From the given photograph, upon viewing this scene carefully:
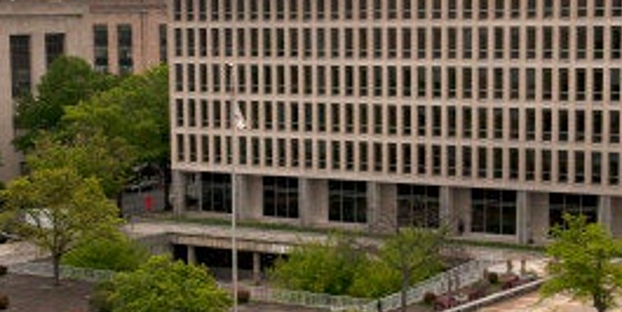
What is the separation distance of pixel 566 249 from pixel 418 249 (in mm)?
12542

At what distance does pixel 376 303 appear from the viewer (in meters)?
76.6

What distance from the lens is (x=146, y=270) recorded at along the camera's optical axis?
65413mm

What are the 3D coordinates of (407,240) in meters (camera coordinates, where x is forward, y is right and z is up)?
(77.17, 5.79, -5.09)

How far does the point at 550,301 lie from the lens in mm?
80097

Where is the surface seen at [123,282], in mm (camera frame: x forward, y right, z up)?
(65461, -9658, -6511)

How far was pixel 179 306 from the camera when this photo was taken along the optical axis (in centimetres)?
6237

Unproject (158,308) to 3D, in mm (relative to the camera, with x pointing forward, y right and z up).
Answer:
(62814, -7524, -7512)

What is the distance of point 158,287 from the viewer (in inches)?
2497

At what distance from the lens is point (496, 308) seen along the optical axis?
78.4 m

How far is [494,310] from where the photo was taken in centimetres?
7764

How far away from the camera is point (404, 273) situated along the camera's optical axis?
7608cm

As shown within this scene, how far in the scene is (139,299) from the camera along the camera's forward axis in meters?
63.8
